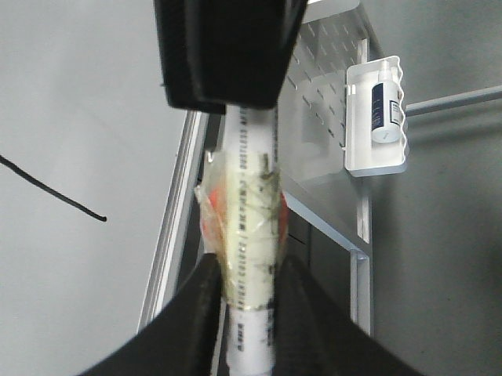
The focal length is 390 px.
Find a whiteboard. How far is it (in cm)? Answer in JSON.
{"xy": [89, 124], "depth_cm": 34.1}
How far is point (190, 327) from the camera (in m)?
0.08
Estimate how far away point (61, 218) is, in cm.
29.8
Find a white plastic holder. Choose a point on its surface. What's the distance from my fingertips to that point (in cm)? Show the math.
Where the fingertips would meet: pixel (250, 282), depth ~ 11.6 cm
White plastic holder: pixel (369, 158), depth ~ 57.9 cm
Ahead = object depth - fingertip depth = 57.9 - 11.6 = 46.3 cm
Right of the fingertips ~ 17.6 cm
Down from the fingertips ~ -5.4 cm
Distance = sqrt(ahead**2 + right**2 + down**2) = sqrt(46.3**2 + 17.6**2 + (-5.4)**2) = 49.8 cm
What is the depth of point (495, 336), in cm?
77.2
